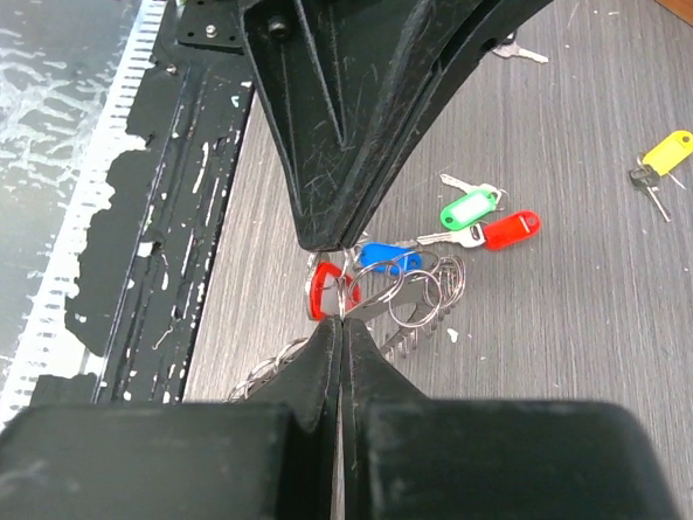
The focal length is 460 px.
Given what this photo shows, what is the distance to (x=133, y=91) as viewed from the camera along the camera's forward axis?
42.1 centimetres

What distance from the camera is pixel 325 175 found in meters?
0.15

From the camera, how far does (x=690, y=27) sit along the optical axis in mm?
449

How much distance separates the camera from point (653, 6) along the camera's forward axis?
0.46m

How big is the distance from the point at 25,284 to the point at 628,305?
0.47 metres

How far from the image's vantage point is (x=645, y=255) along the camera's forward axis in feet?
1.20

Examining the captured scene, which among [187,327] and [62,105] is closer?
[187,327]

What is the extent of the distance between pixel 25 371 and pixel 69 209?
0.13 metres

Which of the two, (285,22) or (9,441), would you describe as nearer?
(9,441)

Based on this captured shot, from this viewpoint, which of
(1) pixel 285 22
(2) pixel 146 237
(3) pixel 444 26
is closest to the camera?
(3) pixel 444 26

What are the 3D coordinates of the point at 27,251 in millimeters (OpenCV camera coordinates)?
(-256, -7, 366)

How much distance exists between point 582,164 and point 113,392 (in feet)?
1.37

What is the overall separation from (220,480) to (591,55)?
518 mm

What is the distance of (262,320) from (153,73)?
0.26 m

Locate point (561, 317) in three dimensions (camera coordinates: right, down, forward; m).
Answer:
(0.165, 0.044, 0.348)

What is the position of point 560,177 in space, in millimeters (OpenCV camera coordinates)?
(183, -71, 391)

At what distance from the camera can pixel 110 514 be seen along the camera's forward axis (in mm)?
30

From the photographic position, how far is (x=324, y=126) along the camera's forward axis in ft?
0.48

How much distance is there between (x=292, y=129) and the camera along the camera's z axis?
15.5 centimetres

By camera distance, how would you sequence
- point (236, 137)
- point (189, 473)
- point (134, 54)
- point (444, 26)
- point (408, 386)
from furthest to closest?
point (134, 54)
point (236, 137)
point (444, 26)
point (408, 386)
point (189, 473)

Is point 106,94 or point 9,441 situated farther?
point 106,94

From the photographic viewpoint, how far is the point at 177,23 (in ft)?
1.47

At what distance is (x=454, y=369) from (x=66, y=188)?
349 mm
